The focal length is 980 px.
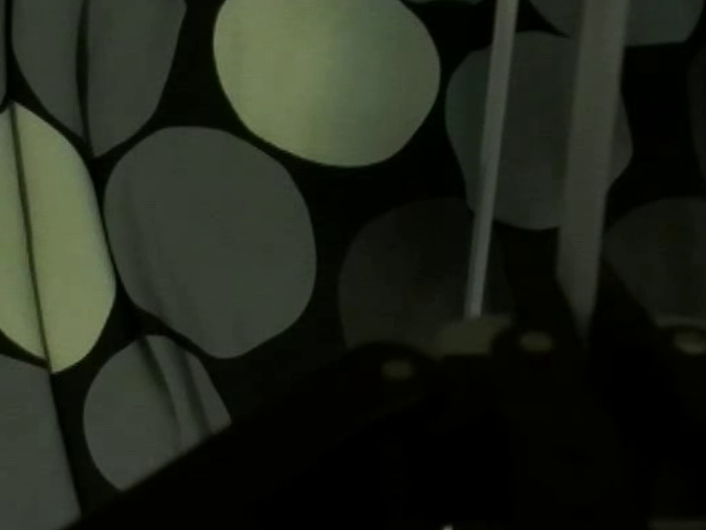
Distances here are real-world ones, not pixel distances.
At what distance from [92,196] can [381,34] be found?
12.5 cm

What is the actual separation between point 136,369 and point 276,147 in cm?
9.9

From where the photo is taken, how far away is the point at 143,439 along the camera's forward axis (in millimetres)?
382

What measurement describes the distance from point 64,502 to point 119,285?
0.091m

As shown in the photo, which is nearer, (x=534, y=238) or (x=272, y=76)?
(x=534, y=238)

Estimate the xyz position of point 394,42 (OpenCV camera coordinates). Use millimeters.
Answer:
(16, -86, 370)

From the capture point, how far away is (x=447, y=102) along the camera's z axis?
0.365 m

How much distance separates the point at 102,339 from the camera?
1.214 feet

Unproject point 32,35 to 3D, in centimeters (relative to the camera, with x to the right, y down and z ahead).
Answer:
(-11.7, -8.4, 35.4)

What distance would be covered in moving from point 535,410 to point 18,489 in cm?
32.8

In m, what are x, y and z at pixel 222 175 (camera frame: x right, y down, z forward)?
(-0.049, -0.034, 0.364)

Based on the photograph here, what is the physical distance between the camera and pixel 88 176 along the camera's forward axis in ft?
1.188

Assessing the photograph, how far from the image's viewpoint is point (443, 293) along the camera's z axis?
1.189 feet

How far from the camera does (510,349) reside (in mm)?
126

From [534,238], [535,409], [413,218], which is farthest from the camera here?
[413,218]

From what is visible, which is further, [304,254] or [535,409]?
[304,254]

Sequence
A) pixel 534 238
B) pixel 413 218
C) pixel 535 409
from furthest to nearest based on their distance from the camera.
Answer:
pixel 413 218 > pixel 534 238 > pixel 535 409

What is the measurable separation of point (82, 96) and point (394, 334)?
147 millimetres

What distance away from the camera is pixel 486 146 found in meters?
0.356

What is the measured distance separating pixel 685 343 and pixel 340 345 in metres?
0.247

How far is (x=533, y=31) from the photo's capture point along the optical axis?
0.377m

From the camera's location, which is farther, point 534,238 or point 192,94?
point 192,94

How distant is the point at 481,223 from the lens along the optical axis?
34.1 cm
